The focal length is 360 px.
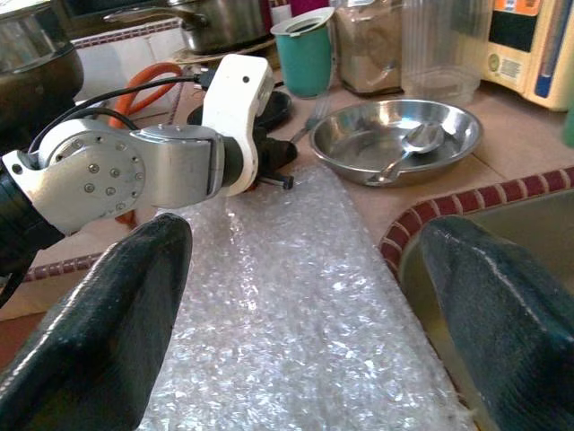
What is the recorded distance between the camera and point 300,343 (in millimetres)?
194

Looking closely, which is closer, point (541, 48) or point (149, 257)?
point (149, 257)

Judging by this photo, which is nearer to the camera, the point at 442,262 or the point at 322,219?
the point at 442,262

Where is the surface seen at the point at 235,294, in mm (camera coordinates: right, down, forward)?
(-33, 54, 234)

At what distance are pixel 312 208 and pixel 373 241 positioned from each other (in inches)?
2.30

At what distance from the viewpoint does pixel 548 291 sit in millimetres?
60

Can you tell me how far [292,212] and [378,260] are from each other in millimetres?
89

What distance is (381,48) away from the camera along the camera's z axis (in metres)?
0.459

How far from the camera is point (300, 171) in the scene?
34.8cm

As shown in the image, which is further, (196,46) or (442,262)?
(196,46)

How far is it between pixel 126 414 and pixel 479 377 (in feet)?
0.227

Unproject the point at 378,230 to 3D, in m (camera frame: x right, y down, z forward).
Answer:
(0.073, 0.015, 0.285)

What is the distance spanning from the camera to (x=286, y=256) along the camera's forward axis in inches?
10.04

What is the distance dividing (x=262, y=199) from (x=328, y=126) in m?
0.130

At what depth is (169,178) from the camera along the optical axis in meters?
0.246

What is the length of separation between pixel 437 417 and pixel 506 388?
10.2 cm

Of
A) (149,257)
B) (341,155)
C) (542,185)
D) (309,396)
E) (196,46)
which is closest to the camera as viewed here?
(149,257)

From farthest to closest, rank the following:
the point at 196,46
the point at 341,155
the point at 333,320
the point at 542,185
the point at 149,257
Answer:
the point at 196,46 → the point at 341,155 → the point at 542,185 → the point at 333,320 → the point at 149,257

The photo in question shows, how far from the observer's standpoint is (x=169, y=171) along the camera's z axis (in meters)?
0.245

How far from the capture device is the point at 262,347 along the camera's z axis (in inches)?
7.76

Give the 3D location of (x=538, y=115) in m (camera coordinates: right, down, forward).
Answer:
(0.270, -0.103, 0.383)

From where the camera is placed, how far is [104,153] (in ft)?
0.716

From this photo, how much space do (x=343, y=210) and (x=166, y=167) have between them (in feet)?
0.449
